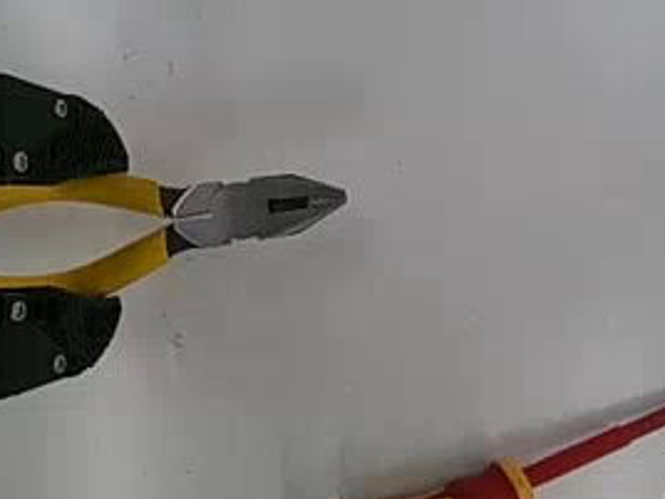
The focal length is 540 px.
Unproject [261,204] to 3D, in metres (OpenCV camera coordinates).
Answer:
(-0.024, -0.015, 0.178)

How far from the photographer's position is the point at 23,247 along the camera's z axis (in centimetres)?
22.4

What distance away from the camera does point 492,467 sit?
0.869 feet

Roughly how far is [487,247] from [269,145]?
0.109 m

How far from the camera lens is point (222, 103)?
0.224m

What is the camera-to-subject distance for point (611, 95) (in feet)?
0.806

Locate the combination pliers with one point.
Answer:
(259,207)

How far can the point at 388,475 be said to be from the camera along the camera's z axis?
10.49 inches

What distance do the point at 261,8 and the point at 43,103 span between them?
0.367 feet

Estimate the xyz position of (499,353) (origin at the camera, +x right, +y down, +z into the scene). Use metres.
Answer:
(0.079, 0.049, 0.262)

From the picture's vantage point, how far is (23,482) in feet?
0.797

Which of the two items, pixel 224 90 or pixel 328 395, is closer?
pixel 224 90

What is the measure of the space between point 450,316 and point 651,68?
14.2 centimetres

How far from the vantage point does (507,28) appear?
0.234m

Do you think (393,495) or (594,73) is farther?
(393,495)

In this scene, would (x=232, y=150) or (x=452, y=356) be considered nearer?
(x=232, y=150)

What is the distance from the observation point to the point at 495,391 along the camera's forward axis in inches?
10.45

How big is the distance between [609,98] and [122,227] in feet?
0.730
